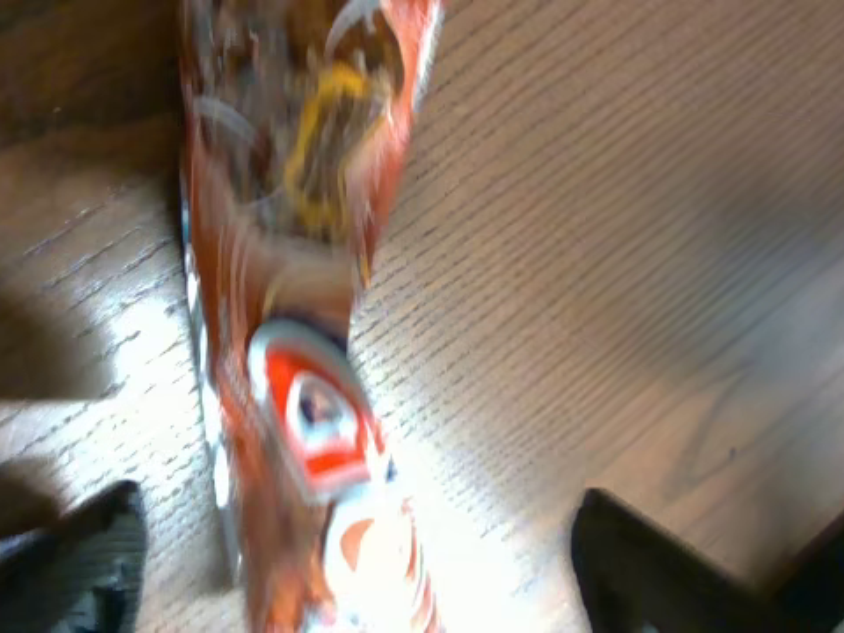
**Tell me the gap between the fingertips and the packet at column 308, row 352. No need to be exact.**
around 3 centimeters

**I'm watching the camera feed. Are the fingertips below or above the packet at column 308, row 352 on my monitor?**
below

